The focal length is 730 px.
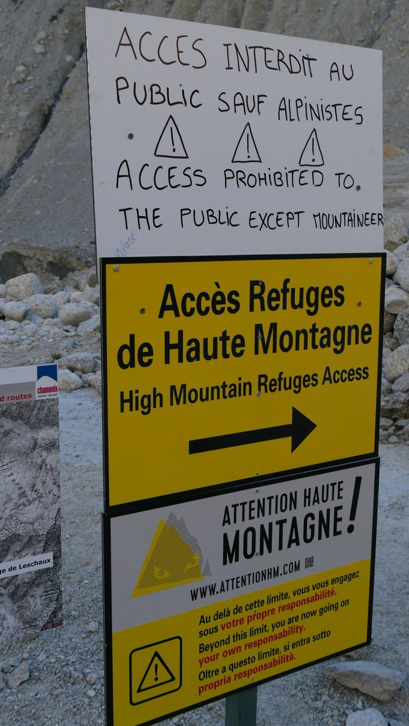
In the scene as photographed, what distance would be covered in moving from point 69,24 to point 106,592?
92.7 feet

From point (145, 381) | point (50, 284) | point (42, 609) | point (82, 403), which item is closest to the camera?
point (145, 381)

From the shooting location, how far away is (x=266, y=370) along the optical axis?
186 centimetres

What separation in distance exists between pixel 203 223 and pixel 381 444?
3.98 meters

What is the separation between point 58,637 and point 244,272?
211cm

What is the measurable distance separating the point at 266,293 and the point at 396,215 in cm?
675

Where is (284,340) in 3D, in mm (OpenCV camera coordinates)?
(206, -57, 1882)

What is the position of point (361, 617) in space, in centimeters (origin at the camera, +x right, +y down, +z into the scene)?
(46, 74, 214)

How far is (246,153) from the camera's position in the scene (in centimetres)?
179

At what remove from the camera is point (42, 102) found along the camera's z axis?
25.6 m

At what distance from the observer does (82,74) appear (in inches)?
978

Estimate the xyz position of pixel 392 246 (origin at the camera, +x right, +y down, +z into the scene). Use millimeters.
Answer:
(1990, -1240, 7721)

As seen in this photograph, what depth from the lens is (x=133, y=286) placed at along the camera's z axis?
1.65 metres

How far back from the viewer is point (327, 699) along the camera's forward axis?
9.14 feet

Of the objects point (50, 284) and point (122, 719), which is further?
point (50, 284)

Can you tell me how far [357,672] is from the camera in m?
2.82

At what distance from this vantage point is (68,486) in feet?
15.9

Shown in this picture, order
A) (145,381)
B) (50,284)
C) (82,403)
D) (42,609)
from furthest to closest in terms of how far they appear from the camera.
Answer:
(50,284) → (82,403) → (42,609) → (145,381)

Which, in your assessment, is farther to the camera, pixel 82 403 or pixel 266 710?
pixel 82 403

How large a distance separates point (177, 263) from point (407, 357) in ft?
15.4

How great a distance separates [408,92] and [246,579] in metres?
20.3

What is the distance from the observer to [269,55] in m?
1.80
